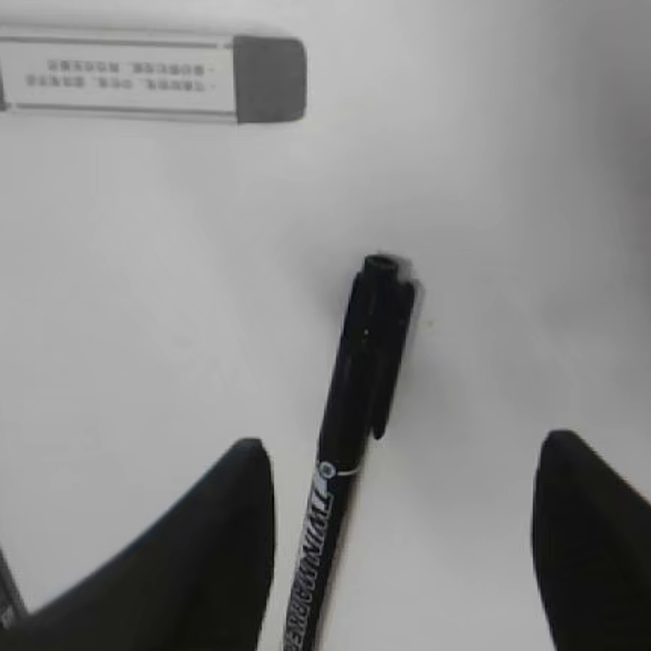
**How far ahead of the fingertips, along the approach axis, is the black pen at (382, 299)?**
It's 1.6 inches.

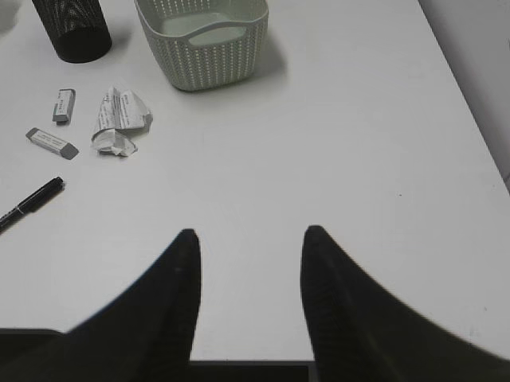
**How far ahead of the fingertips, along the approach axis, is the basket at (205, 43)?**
It's 16.1 inches.

